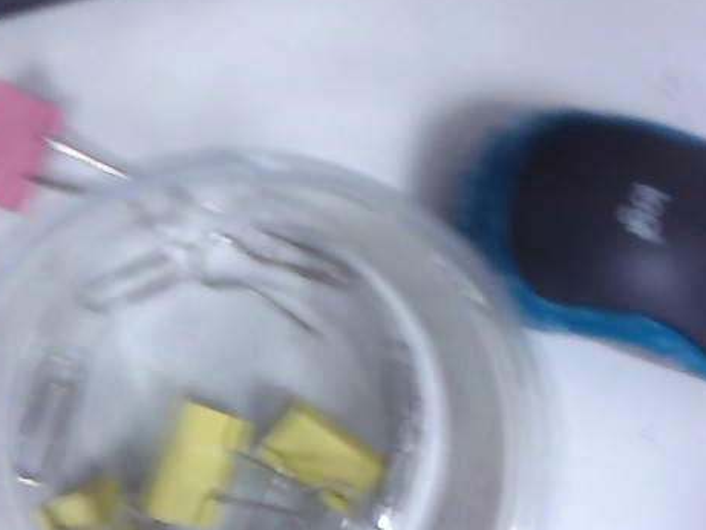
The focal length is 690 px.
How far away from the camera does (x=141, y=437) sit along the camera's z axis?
15.7cm

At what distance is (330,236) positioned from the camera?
0.566ft

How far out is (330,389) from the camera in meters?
0.17

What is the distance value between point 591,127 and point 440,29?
0.05 meters

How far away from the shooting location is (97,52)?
0.17 metres

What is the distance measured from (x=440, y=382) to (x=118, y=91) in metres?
0.10

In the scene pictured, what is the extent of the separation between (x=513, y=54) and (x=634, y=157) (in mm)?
53

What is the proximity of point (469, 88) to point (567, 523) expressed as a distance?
0.378 ft

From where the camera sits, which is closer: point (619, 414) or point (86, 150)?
point (86, 150)

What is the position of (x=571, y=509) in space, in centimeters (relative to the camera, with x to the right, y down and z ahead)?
(5.6, 6.3, 17.8)

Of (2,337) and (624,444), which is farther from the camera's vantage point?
(624,444)

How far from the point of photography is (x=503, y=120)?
0.19 metres

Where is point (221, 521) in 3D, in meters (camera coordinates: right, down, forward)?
(-0.031, 0.060, 0.158)

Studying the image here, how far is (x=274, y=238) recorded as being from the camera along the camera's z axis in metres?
0.17

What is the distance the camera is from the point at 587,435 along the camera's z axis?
0.594 ft

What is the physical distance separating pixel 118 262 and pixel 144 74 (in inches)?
1.79

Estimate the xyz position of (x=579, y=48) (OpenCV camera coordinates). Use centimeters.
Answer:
(6.1, -5.9, 19.4)

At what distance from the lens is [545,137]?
0.16 meters

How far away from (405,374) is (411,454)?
0.064 ft

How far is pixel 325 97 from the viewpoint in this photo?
0.580 ft

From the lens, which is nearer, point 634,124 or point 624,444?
point 634,124
